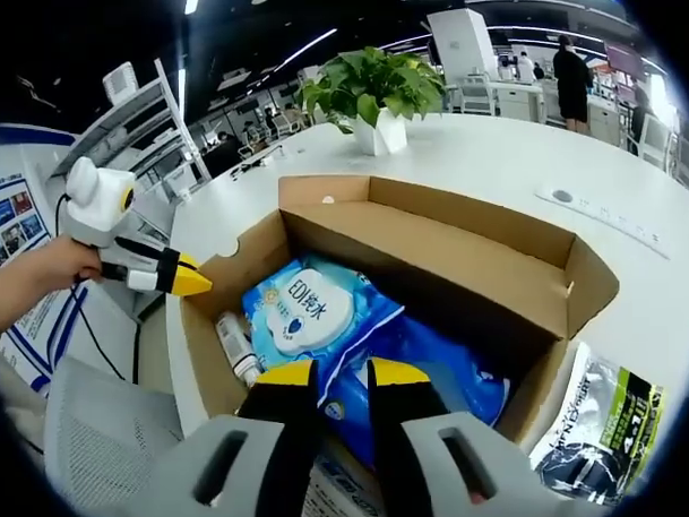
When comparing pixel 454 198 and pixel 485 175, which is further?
pixel 485 175

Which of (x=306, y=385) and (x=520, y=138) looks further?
(x=520, y=138)

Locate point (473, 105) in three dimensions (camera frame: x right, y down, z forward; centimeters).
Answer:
(160.7, -188.6, 218.7)

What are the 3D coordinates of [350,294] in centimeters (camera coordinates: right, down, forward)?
(0.4, 2.7, 17.7)

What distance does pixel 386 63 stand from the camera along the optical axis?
1.321 ft

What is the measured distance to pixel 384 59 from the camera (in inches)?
15.64

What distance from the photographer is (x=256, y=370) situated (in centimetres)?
18.4

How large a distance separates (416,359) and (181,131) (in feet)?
7.359

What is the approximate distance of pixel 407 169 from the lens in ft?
1.537

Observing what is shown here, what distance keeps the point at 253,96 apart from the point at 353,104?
20.417 ft

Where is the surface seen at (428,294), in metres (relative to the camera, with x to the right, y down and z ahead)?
(0.052, 0.023, 0.142)

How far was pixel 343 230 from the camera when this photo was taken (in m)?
0.194

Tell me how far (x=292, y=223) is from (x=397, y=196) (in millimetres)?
152

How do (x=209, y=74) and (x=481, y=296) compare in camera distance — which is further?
(x=209, y=74)

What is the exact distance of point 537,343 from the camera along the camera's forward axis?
0.086 m

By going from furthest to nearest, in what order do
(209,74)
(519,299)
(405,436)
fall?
(209,74) > (519,299) > (405,436)

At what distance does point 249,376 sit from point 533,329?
0.212m

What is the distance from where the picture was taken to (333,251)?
214mm

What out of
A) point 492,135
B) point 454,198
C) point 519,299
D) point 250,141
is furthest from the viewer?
point 250,141

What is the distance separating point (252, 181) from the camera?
0.821 meters

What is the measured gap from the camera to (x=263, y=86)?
4737mm

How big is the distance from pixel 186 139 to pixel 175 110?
348 mm

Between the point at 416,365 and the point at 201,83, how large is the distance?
608.6cm
